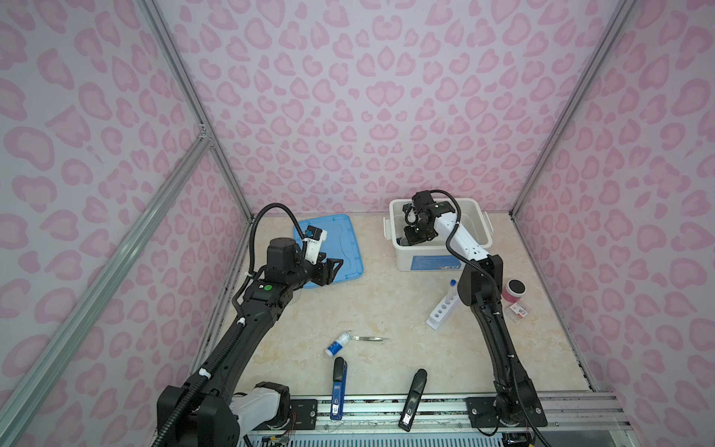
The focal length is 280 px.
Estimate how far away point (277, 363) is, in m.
0.837
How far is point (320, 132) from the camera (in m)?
0.982
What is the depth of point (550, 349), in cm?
85.9
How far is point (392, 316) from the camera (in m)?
0.938
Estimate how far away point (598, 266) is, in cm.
83.9
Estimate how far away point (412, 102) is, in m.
0.907
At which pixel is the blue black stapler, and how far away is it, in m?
(340, 364), 0.785 m
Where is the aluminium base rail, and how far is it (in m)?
(562, 409), 0.756 m
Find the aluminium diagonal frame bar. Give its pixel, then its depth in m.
(202, 142), 0.895 m
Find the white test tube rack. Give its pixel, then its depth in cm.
(436, 317), 87.7 cm
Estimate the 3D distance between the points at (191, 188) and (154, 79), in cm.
30.4
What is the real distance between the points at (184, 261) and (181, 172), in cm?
27.1
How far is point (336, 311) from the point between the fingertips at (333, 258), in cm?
23.5
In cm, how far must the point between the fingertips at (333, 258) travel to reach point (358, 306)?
24.4
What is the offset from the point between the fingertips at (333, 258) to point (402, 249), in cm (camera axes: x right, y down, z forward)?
21.3, -2.1, 12.0
